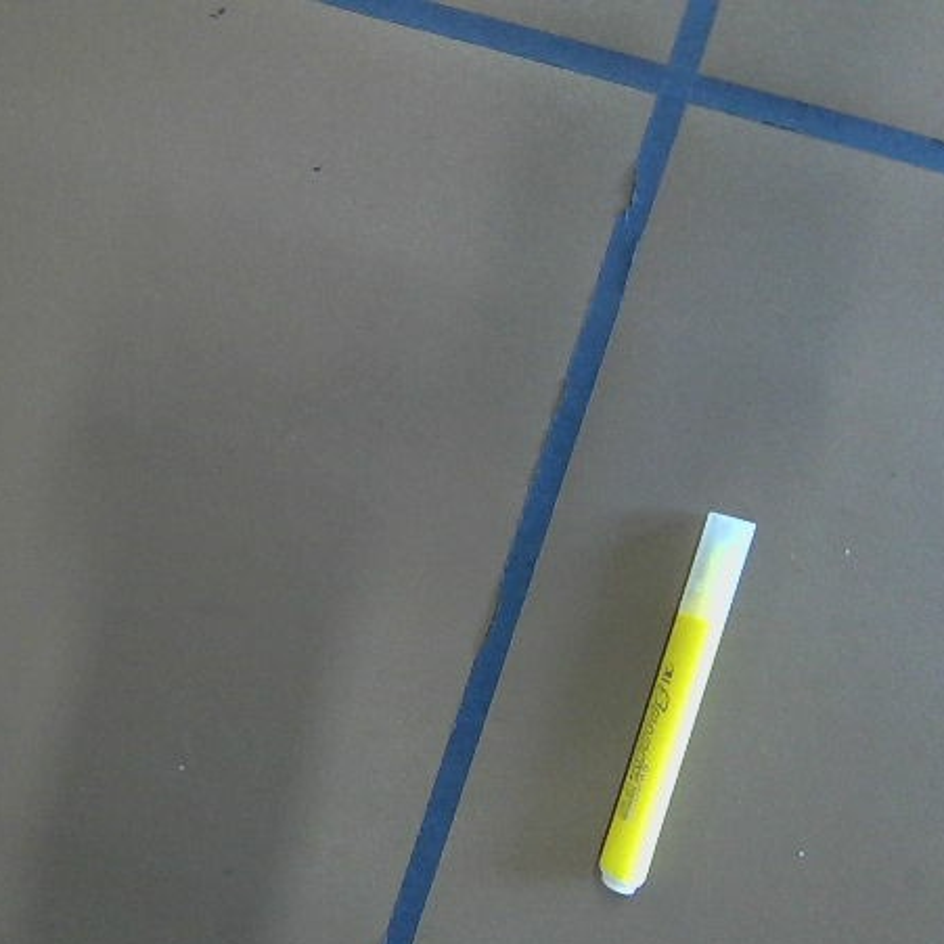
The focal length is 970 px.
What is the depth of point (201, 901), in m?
0.351
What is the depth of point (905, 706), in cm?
32.7
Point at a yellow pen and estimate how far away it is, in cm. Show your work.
Position in the image: (725, 538)
Edges: (616, 890), (731, 518)
Size in pixels = sqrt((731 - 616)**2 + (890 - 518)**2) = 389 px
True size ~ 13.1 cm
Depth = focal length * true size / size in pixels = 970 * 13.1 / 389 = 32.7 cm
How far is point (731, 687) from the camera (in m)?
0.332
